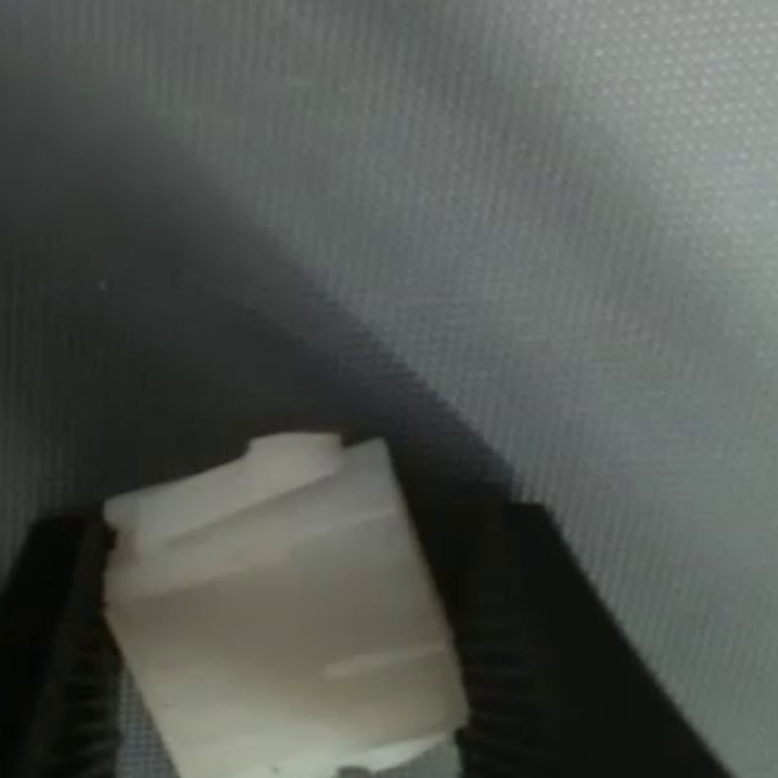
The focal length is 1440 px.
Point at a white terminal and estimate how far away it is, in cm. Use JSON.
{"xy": [278, 625], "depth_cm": 10.9}
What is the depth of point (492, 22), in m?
0.101
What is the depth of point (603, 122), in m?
0.103
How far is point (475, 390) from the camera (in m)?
0.112
